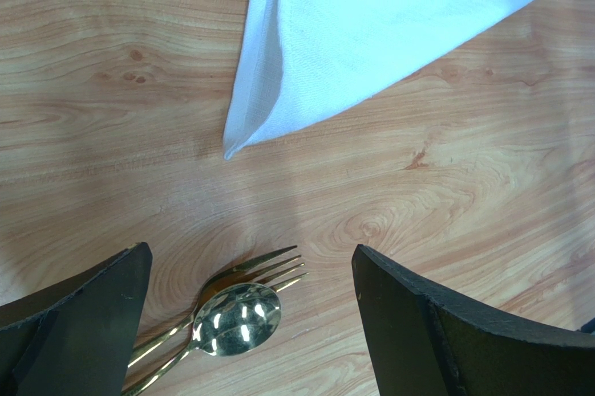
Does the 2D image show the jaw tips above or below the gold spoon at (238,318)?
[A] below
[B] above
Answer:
[B] above
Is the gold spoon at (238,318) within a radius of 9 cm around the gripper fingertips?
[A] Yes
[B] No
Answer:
[A] Yes
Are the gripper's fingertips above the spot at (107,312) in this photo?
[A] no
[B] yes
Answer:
[B] yes
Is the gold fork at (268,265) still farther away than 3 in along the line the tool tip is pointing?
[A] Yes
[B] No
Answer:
[B] No
